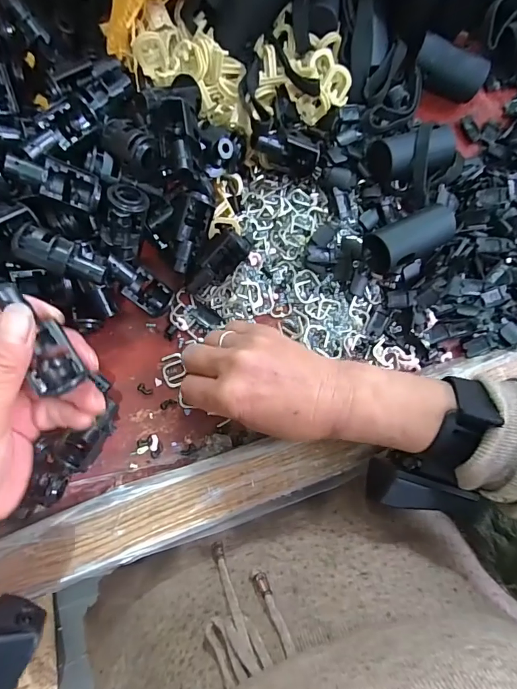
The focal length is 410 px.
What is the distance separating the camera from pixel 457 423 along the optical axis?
237 millimetres

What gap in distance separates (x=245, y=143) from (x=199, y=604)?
0.332 meters

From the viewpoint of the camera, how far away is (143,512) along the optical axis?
10.67 inches

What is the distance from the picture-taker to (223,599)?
257 millimetres

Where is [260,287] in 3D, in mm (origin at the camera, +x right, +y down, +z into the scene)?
(1, -42, 324)

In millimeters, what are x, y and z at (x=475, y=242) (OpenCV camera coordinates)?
(171, -77, 336)

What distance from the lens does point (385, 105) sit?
1.145ft

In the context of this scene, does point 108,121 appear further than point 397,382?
Yes

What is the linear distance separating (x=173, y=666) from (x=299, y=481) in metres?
0.146

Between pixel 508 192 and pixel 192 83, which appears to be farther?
pixel 508 192

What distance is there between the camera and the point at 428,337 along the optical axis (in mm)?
332

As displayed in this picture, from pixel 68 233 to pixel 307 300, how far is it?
0.586 feet

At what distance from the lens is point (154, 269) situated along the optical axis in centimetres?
32.9

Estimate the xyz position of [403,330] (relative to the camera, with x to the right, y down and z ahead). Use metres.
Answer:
(0.115, -0.008, 0.330)

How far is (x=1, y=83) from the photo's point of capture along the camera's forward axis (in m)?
0.290

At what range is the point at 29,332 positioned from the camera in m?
0.178

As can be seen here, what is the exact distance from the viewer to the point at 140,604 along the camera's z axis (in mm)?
281

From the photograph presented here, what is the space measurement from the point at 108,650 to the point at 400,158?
0.438 meters

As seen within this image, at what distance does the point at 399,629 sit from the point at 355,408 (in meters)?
0.116

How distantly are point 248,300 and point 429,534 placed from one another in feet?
0.757

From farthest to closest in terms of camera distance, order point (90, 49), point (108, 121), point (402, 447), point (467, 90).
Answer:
point (467, 90)
point (90, 49)
point (108, 121)
point (402, 447)

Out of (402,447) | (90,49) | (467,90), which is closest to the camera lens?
(402,447)
